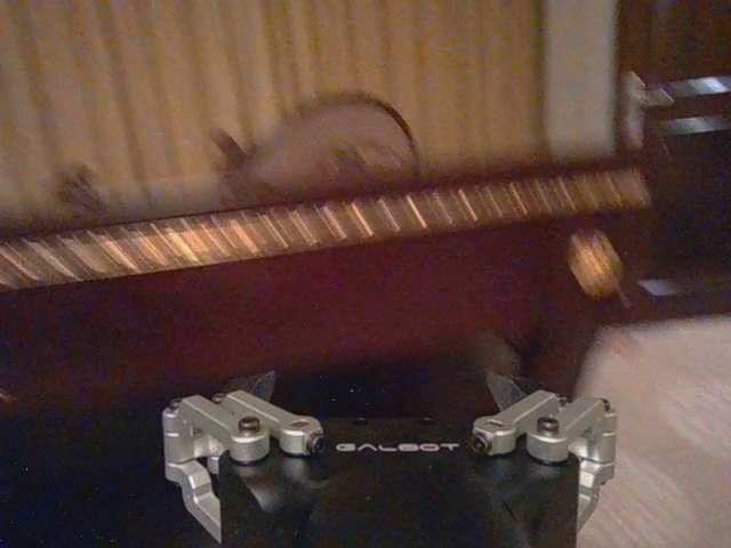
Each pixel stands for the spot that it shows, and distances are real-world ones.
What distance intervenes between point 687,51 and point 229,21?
5.705ft

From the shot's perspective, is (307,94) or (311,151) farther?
(307,94)

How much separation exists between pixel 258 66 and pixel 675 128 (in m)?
1.660

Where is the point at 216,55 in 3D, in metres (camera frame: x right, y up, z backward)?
(-0.628, 0.971, -1.933)

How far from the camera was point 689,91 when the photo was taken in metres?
1.481

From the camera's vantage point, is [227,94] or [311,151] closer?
[311,151]

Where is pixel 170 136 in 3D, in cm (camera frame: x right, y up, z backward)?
(-85.0, 63.4, -199.1)

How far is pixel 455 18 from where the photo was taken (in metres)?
2.106

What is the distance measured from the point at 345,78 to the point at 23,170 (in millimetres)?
1468

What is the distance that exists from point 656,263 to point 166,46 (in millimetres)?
2175

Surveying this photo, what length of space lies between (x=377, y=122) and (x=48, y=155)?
142.0 centimetres

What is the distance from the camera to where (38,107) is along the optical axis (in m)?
1.843

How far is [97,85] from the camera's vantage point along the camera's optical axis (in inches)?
73.50

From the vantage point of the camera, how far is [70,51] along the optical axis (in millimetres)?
1811

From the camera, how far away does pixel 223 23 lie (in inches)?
75.16

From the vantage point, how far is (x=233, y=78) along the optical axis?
1.979 m

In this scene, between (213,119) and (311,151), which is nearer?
(311,151)

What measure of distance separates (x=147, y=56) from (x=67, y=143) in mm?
511

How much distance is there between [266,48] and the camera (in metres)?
1.968

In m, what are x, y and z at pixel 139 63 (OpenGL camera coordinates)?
(-0.935, 0.911, -1.877)

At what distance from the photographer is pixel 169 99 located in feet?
6.417
